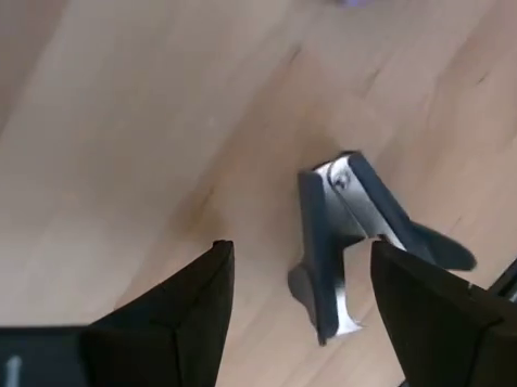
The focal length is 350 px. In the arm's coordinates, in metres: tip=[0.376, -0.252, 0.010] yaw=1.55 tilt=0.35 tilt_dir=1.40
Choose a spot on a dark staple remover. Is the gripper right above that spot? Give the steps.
Dark staple remover: pixel (341, 244)
Going straight down, the gripper lands at: (294, 245)
Error right in the picture: about 0.013 m
Error up in the picture: about 0.003 m
Picture right, in the arm's axes = (cos(yaw), sin(yaw)) = (cos(1.55), sin(1.55)) = (0.021, 1.000)
Picture up, in the arm's axes = (-sin(yaw), cos(yaw)) = (-1.000, 0.021)
Move = error right * picture right + error up * picture up = 0.013 * (0.021, 1.000) + 0.003 * (-1.000, 0.021) = (-0.003, 0.013) m
Goal = tip + move = (0.376, -0.252) + (-0.003, 0.013) = (0.373, -0.239) m
Distance to move = sqrt((-0.003)^2 + 0.013^2) = 0.013 m
Lined up (within 0.02 m)? 0.013 < 0.02, so yes
